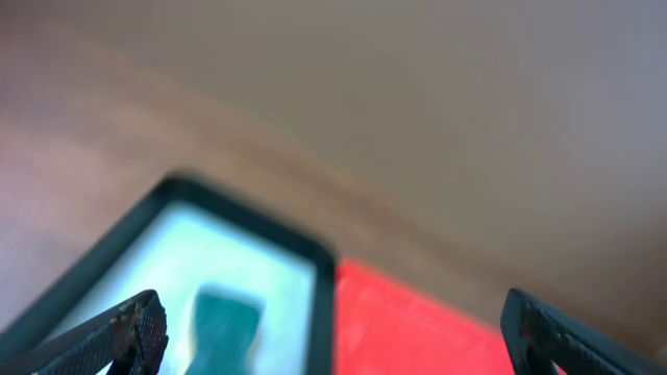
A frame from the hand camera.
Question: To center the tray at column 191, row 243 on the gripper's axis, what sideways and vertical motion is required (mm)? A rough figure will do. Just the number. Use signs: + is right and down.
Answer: -135, 115

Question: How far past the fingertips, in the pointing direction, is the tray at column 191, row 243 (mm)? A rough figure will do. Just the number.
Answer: 194

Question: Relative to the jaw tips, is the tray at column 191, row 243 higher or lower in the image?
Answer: higher

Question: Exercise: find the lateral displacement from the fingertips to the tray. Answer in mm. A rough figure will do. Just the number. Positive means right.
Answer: -135

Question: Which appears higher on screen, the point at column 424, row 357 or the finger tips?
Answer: the finger tips

